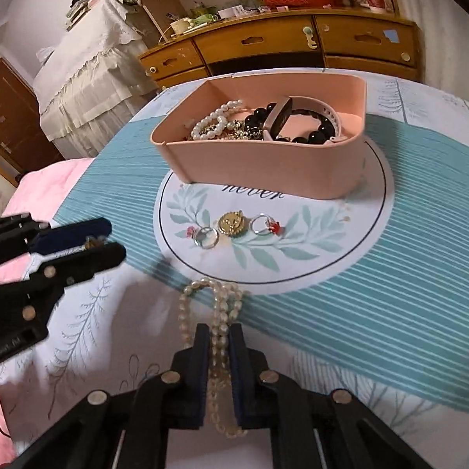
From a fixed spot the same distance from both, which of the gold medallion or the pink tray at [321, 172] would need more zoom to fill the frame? the gold medallion
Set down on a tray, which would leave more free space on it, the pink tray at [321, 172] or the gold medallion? the gold medallion
